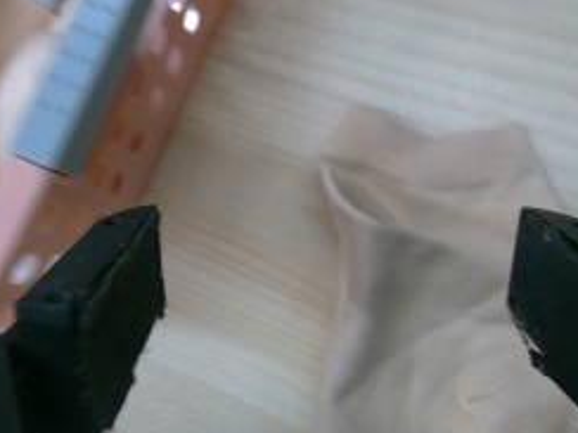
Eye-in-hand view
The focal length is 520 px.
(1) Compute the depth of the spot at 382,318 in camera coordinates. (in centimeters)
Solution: 17.4 cm
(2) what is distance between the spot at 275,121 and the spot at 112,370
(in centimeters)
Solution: 12.8 cm
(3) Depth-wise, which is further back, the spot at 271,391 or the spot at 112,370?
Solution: the spot at 271,391
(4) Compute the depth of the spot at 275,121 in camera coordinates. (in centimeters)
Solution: 18.7 cm
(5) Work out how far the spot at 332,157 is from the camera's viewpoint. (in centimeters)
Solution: 18.3 cm
